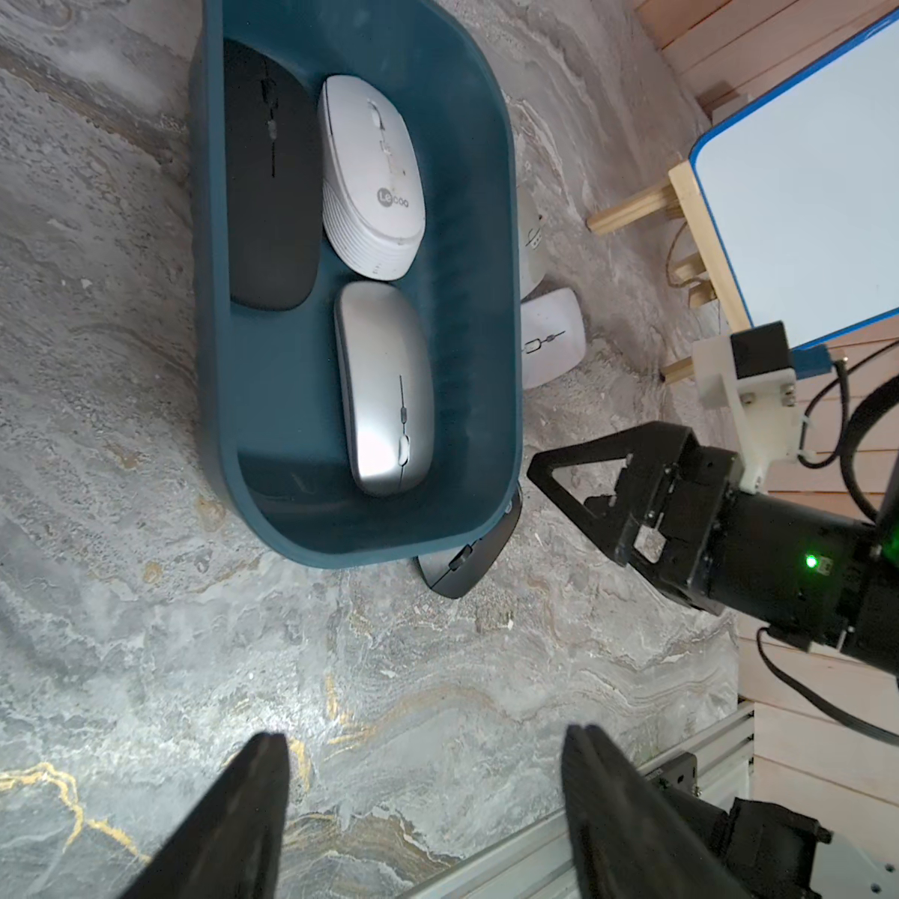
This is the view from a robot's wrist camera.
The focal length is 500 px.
Tell me the distance from the camera to the mouse located at 386,376. Roughly is fine.
Approx. 266 mm.
What's the real length of the mouse located at 386,376, longest dimension? Roughly is fine.
Approx. 108 mm.
